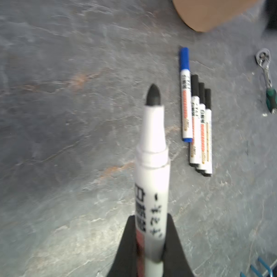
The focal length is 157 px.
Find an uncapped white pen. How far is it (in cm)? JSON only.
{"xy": [153, 148], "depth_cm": 5.2}
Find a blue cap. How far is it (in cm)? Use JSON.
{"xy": [184, 57], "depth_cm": 24.3}
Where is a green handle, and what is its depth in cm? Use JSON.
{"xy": [267, 79], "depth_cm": 38.6}
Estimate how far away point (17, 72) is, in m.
0.14
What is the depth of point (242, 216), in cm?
30.6
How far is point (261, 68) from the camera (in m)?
0.40
